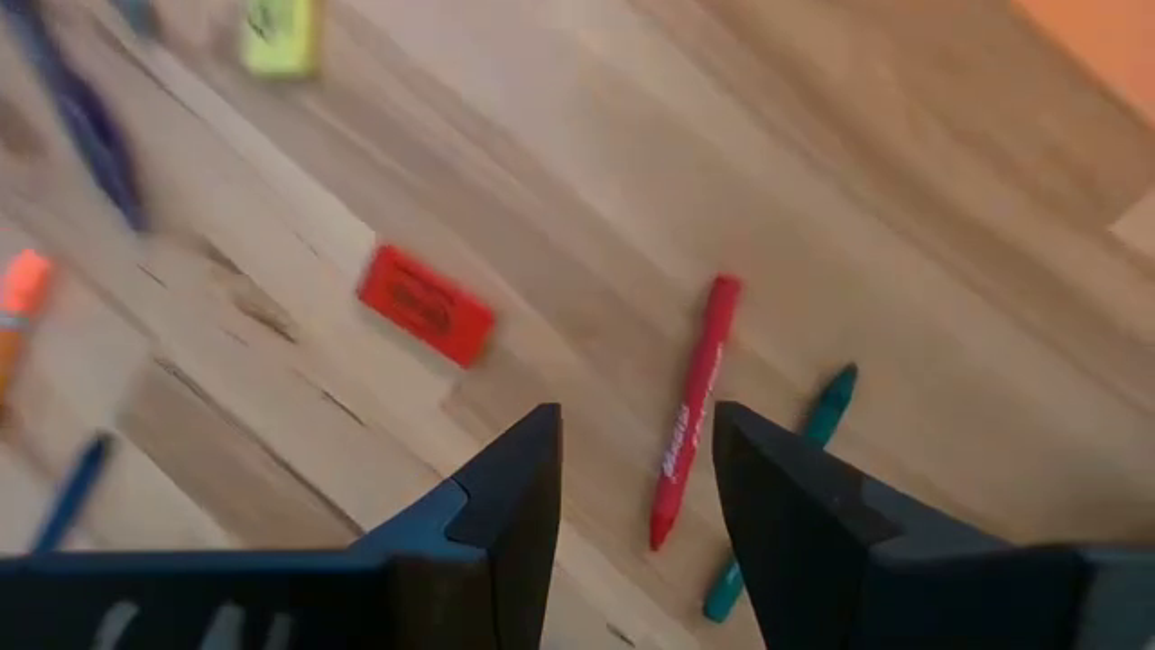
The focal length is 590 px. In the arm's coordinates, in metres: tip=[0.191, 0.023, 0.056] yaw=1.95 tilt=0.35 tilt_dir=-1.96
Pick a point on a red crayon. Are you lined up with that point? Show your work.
Red crayon: pixel (695, 407)
Where the gripper would land: (683, 363)
Offset right in the image ≈ 0.004 m
Offset up in the image ≈ -0.012 m
Image right, in the arm's axes = (cos(yaw), sin(yaw)) = (cos(1.95), sin(1.95)) = (-0.370, 0.929)
Image up, in the arm's axes = (-sin(yaw), cos(yaw)) = (-0.929, -0.370)
Move = offset right * image right + offset up * image up = 0.004 * (-0.370, 0.929) + (-0.012) * (-0.929, -0.370) = (0.010, 0.008) m
Goal = tip + move = (0.191, 0.023) + (0.010, 0.008) = (0.201, 0.031) m
Distance to move = sqrt(0.010^2 + 0.008^2) = 0.013 m
Lined up (within 0.02 m)? 0.013 < 0.02, so yes
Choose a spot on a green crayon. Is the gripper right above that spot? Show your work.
Green crayon: pixel (827, 414)
Where the gripper would land: (683, 363)
Offset right in the image ≈ 0.040 m
Offset up in the image ≈ -0.012 m
Image right, in the arm's axes = (cos(yaw), sin(yaw)) = (cos(1.95), sin(1.95)) = (-0.370, 0.929)
Image up, in the arm's axes = (-sin(yaw), cos(yaw)) = (-0.929, -0.370)
Move = offset right * image right + offset up * image up = 0.040 * (-0.370, 0.929) + (-0.012) * (-0.929, -0.370) = (-0.004, 0.042) m
Goal = tip + move = (0.191, 0.023) + (-0.004, 0.042) = (0.187, 0.065) m
Distance to move = sqrt((-0.004)^2 + 0.042^2) = 0.042 m
Lined up (within 0.02 m)? 0.042 >= 0.02, so no
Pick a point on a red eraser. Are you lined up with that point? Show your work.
Red eraser: pixel (425, 302)
Where the gripper would land: (683, 363)
Offset right in the image ≈ -0.083 m
Offset up in the image ≈ 0.017 m
Image right, in the arm's axes = (cos(yaw), sin(yaw)) = (cos(1.95), sin(1.95)) = (-0.370, 0.929)
Image up, in the arm's axes = (-sin(yaw), cos(yaw)) = (-0.929, -0.370)
Move = offset right * image right + offset up * image up = -0.083 * (-0.370, 0.929) + 0.017 * (-0.929, -0.370) = (0.015, -0.083) m
Goal = tip + move = (0.191, 0.023) + (0.015, -0.083) = (0.206, -0.060) m
Distance to move = sqrt(0.015^2 + (-0.083)^2) = 0.084 m
Lined up (within 0.02 m)? 0.084 >= 0.02, so no
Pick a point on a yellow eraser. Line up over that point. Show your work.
Yellow eraser: pixel (280, 33)
Where the gripper would land: (683, 363)
Offset right in the image ≈ -0.134 m
Offset up in the image ≈ 0.105 m
Image right, in the arm's axes = (cos(yaw), sin(yaw)) = (cos(1.95), sin(1.95)) = (-0.370, 0.929)
Image up, in the arm's axes = (-sin(yaw), cos(yaw)) = (-0.929, -0.370)
Move = offset right * image right + offset up * image up = -0.134 * (-0.370, 0.929) + 0.105 * (-0.929, -0.370) = (-0.048, -0.163) m
Goal = tip + move = (0.191, 0.023) + (-0.048, -0.163) = (0.143, -0.140) m
Distance to move = sqrt((-0.048)^2 + (-0.163)^2) = 0.170 m
Lined up before moving (within 0.02 m)? 0.170 >= 0.02, so no
